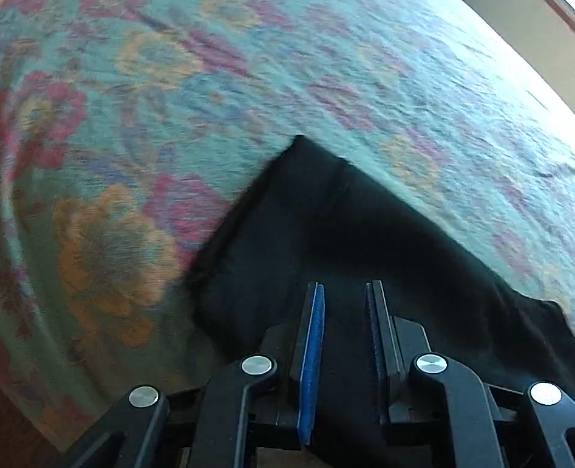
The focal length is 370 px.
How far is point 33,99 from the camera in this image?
183 millimetres

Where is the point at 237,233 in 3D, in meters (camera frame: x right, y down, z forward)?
(-0.027, 0.000, 0.202)

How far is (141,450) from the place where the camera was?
2.17 inches

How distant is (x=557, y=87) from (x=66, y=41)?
3282 mm

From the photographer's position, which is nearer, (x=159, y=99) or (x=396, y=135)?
(x=159, y=99)

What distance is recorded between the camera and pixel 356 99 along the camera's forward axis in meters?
0.354

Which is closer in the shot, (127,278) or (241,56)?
(127,278)

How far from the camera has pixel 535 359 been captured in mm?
251

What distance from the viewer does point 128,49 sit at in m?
0.240

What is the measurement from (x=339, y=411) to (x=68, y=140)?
0.683ft

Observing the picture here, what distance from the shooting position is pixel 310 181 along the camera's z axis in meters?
0.219

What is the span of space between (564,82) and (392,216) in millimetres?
3161

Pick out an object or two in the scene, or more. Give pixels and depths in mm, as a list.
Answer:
- floral bedspread (159, 35): 264 mm

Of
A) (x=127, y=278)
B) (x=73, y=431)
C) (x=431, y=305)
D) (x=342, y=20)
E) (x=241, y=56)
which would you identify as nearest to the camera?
(x=73, y=431)

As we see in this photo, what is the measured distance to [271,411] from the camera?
0.226 ft

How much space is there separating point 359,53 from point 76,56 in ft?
1.084

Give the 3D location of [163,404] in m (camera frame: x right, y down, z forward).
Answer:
(-0.027, 0.035, 0.069)

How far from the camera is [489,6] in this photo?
2194 millimetres
